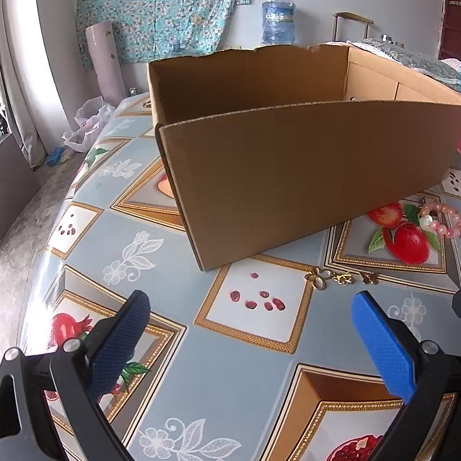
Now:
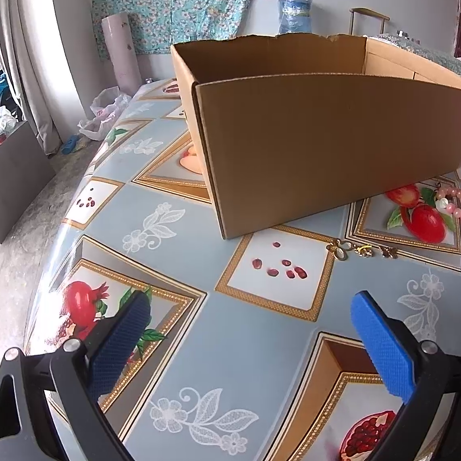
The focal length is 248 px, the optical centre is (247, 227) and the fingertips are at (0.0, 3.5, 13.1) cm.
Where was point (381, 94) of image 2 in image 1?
[361, 119]
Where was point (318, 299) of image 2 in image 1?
[297, 331]
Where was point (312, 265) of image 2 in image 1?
[290, 296]
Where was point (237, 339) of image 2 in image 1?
[217, 372]
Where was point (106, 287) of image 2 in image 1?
[90, 319]
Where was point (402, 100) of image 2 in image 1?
[383, 122]
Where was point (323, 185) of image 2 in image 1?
[300, 214]
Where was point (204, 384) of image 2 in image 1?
[188, 414]
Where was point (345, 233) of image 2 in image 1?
[324, 261]
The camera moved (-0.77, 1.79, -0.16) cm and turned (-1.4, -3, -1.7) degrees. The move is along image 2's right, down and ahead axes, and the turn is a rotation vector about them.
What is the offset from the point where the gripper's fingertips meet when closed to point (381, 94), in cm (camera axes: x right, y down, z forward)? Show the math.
In image 1: (361, 119)
Lens distortion: too large to triangulate
Estimated depth ≈ 11.6 cm
Right of the camera ≈ 8.0 cm
Down from the camera ≈ -7.9 cm
Offset = (right, down, depth) − fingertips = (8.0, -7.9, 11.6) − (0.0, 3.5, 13.1) = (8.0, -11.4, -1.5) cm
Would closing now pinch that exact spot? no
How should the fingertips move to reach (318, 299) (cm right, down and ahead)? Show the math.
In image 1: (297, 331)
Lens distortion: too large to triangulate
Estimated depth ≈ 14.7 cm
Right of the camera ≈ 4.5 cm
Down from the camera ≈ 4.5 cm
Offset = (right, down, depth) − fingertips = (4.5, 4.5, 14.7) − (0.0, 3.5, 13.1) = (4.5, 1.0, 1.6) cm
Would closing now pinch that exact spot? maybe
